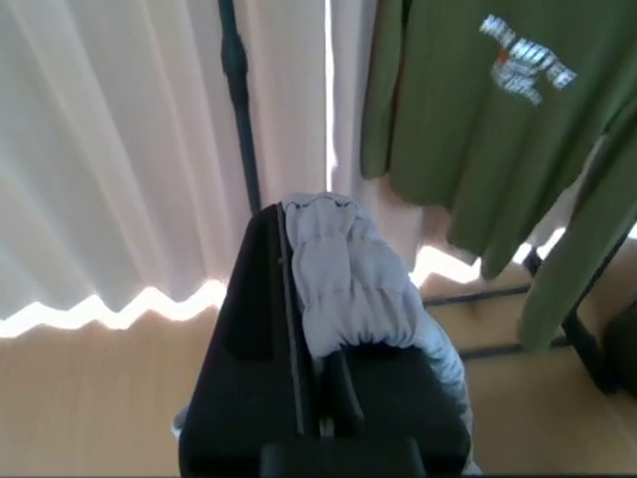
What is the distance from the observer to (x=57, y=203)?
0.924 metres

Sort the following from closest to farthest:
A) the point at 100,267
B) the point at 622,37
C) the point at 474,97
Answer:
1. the point at 622,37
2. the point at 474,97
3. the point at 100,267

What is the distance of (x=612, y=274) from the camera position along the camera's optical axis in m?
1.344

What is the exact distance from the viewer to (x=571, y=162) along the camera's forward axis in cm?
66.7

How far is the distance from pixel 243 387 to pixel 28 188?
98.0 cm

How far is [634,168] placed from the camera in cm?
59.7

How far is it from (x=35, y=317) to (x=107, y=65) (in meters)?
0.881

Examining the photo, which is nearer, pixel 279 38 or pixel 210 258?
pixel 279 38

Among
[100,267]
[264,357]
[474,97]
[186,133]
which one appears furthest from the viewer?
[100,267]

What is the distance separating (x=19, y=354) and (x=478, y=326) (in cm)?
125.7

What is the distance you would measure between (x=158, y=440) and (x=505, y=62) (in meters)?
1.052

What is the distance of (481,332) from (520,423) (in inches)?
9.08

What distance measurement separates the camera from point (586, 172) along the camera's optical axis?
656 millimetres

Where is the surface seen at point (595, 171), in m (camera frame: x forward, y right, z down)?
(0.640, 0.352, -0.087)

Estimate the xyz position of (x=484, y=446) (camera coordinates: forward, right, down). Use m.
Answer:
(1.069, 0.361, 0.458)

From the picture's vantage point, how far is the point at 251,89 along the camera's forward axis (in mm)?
856

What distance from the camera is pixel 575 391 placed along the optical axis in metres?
1.148

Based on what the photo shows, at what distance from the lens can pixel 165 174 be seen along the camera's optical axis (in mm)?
940

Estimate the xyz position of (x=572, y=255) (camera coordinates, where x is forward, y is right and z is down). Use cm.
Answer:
(72.5, 36.8, 2.4)

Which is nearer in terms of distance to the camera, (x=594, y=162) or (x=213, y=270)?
(x=594, y=162)

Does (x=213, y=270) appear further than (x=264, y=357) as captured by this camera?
Yes

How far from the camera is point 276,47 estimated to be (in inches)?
31.18

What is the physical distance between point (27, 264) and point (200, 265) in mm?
432
